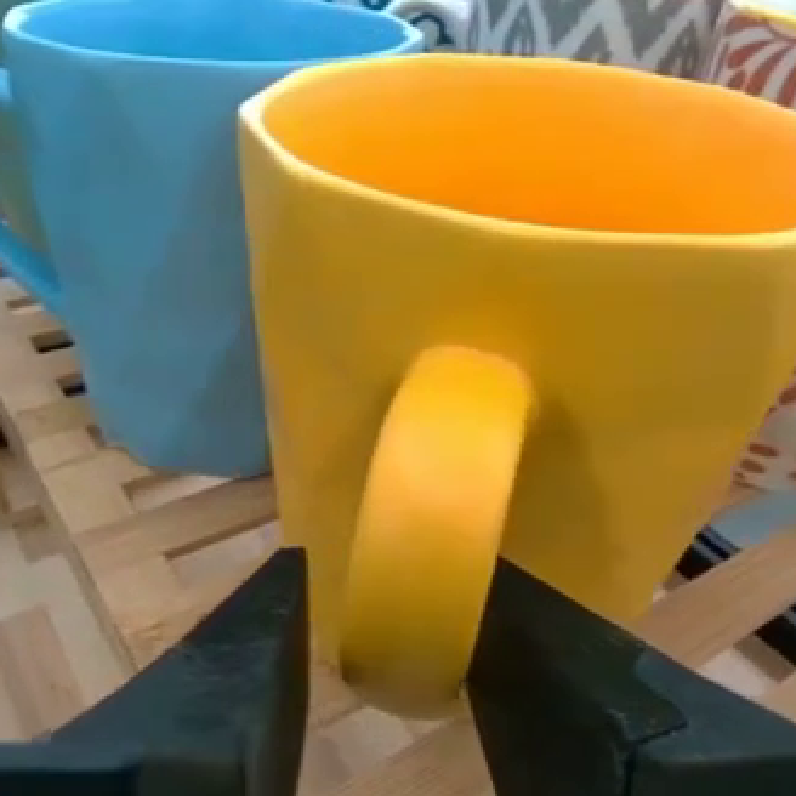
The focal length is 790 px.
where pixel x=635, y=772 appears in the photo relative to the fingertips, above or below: below
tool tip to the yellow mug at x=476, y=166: 8.1 cm
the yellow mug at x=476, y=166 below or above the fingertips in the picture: above
